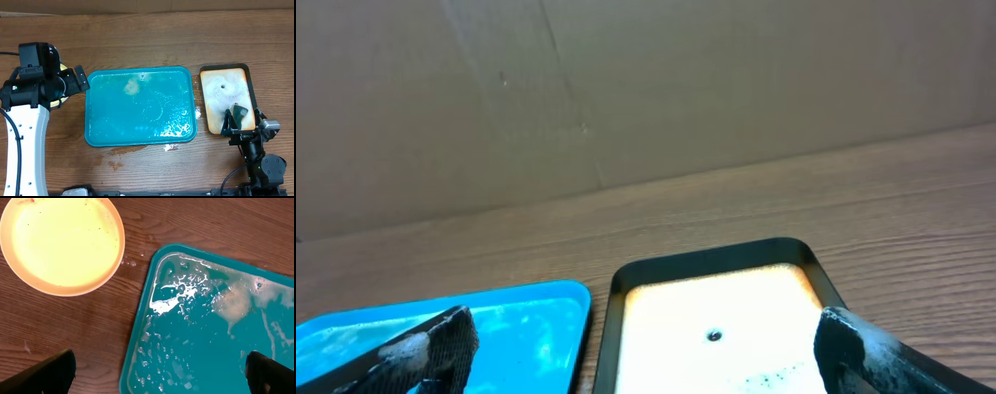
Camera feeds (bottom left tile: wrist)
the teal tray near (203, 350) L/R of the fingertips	right
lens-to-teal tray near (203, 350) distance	13.1 inches
